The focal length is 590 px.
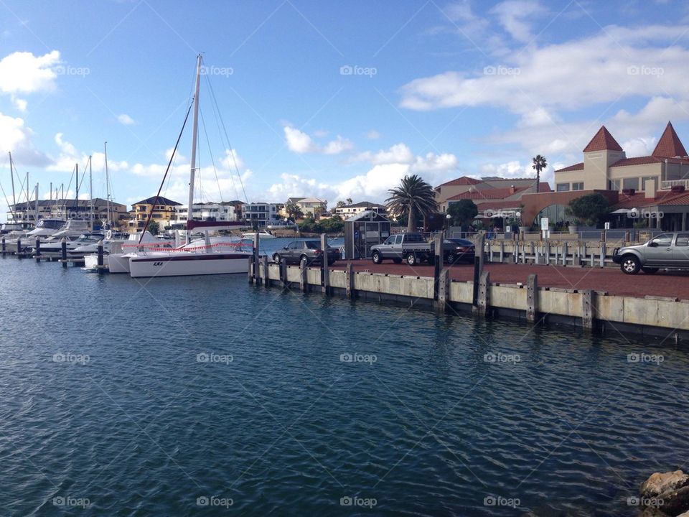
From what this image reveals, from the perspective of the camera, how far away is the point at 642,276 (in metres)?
25.3

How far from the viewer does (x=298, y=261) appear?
1479 inches

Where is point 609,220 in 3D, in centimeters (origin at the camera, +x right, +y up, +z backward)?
(2590, 375, -5725)

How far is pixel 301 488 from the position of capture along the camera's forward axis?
9898mm

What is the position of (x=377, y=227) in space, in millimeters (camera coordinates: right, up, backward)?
(2267, 2117, -40688)

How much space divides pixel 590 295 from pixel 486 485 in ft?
37.8

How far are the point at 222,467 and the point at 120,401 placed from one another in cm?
496

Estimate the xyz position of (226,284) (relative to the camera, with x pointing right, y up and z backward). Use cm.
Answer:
(-803, -178, -3984)

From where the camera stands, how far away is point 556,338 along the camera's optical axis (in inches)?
773

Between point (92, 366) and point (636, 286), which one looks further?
point (636, 286)

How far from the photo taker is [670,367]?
15.8 meters

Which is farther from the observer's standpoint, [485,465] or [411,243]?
[411,243]

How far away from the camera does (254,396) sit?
14641mm

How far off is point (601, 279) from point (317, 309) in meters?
12.7

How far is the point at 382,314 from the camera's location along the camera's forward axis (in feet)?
85.2

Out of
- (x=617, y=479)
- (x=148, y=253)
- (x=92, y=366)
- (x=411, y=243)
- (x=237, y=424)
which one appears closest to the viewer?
(x=617, y=479)

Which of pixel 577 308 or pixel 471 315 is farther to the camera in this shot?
pixel 471 315

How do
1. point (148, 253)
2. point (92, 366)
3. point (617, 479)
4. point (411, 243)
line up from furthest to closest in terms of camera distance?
1. point (148, 253)
2. point (411, 243)
3. point (92, 366)
4. point (617, 479)

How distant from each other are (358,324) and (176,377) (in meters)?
9.14

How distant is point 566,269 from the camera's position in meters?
30.1

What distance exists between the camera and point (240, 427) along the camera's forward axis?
12.6 metres

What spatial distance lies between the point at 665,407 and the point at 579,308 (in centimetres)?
706

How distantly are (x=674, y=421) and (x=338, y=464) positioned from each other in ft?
23.1
